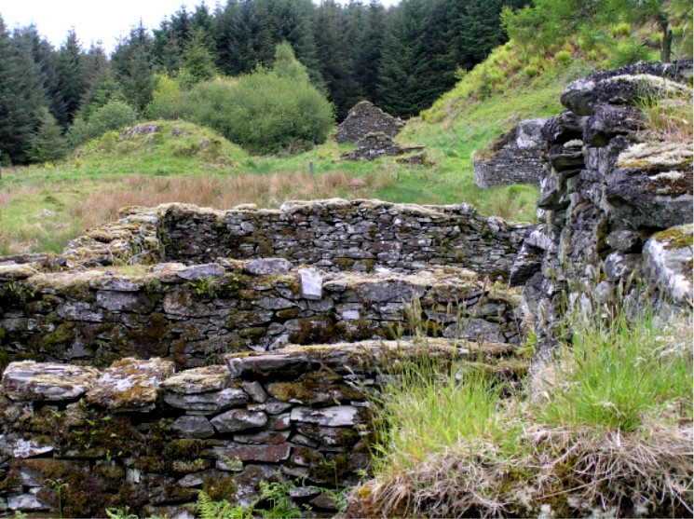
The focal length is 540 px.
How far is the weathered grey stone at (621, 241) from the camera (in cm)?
359.0
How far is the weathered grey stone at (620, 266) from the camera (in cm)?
352.5
